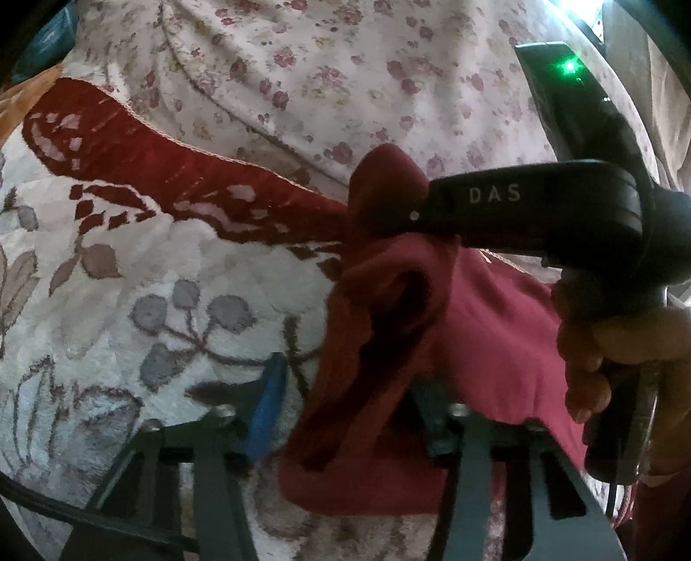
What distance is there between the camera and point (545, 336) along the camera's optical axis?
0.193 metres

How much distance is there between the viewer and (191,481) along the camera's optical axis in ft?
0.258

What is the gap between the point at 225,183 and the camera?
0.738 feet

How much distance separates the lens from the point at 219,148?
25.5cm

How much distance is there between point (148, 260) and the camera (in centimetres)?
13.6

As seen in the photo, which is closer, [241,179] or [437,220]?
[437,220]

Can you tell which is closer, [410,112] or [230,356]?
[230,356]

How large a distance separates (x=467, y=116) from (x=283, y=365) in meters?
0.336

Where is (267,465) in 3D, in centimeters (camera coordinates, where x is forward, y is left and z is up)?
(9.7, 3.3, -7.9)

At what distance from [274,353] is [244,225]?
113mm

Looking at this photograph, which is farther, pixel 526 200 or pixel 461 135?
pixel 461 135

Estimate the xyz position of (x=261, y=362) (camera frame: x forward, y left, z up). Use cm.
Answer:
(13.0, 4.2, -3.8)

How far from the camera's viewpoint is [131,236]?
157 mm

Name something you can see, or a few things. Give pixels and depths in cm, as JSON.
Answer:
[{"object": "dark red garment", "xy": [497, 337], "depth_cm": 16.0}]

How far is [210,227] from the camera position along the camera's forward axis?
170 mm

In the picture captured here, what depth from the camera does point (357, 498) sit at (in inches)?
3.27

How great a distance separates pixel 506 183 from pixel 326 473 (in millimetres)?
122

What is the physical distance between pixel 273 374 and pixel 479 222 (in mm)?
100
